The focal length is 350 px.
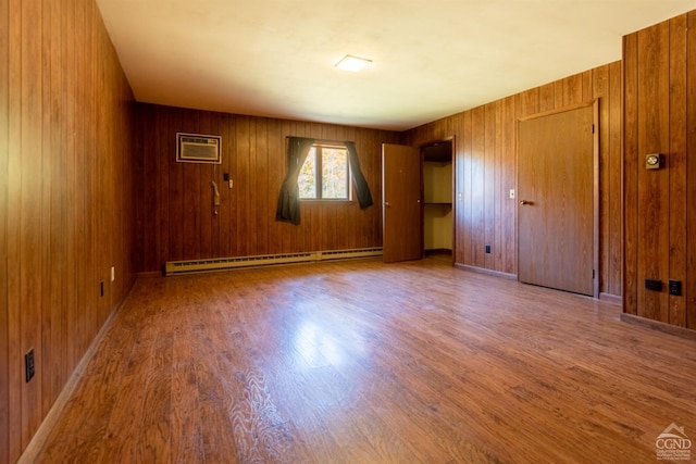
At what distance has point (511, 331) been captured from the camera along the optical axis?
255 centimetres

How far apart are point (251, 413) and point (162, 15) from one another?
2.78 m

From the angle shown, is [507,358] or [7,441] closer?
[7,441]

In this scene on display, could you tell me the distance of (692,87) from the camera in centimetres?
248

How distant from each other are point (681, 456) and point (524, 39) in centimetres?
300

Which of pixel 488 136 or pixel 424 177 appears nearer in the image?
pixel 488 136

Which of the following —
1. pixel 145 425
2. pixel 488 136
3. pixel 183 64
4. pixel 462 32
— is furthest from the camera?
pixel 488 136

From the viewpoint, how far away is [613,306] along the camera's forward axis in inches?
128

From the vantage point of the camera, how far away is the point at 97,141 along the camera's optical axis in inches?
96.2

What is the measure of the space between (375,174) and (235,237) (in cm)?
277

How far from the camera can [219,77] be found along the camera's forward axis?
379 cm

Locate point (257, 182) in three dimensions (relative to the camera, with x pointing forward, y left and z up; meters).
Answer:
(5.45, 1.42, 0.78)

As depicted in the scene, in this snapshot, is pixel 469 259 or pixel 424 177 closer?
pixel 469 259

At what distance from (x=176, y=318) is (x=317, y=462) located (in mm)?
2156

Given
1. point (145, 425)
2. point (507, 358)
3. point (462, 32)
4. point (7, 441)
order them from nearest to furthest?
1. point (7, 441)
2. point (145, 425)
3. point (507, 358)
4. point (462, 32)

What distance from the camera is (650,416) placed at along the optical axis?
4.92ft

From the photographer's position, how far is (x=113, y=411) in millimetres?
1562

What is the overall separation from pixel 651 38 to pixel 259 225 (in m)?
4.88

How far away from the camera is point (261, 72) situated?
12.0ft

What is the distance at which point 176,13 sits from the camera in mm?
2547

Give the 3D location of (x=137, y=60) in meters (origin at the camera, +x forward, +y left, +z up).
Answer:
(3.35, 2.03, 1.66)

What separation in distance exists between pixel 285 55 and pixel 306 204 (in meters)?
2.84

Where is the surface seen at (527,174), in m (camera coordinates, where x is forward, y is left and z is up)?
(4.21, -2.18, 0.70)
